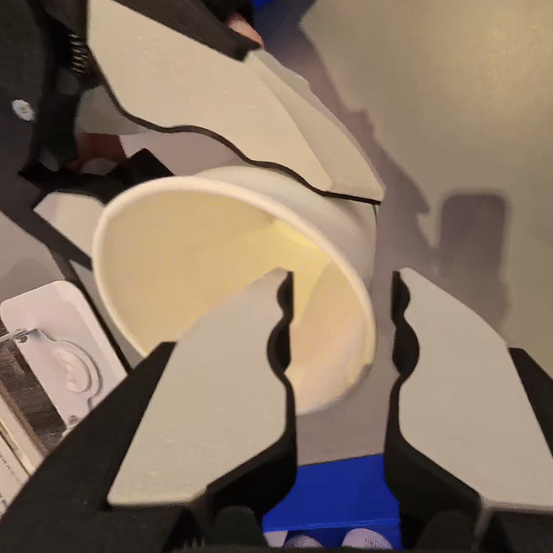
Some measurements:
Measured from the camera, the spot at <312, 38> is 32.4 centimeters away.
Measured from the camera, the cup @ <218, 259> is 15.7 centimeters away.
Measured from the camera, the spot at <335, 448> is 44.4 centimeters away.
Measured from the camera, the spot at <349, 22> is 30.8 centimeters away.
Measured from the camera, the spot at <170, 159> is 42.0 centimeters away.
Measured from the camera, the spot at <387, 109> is 31.4 centimeters away.
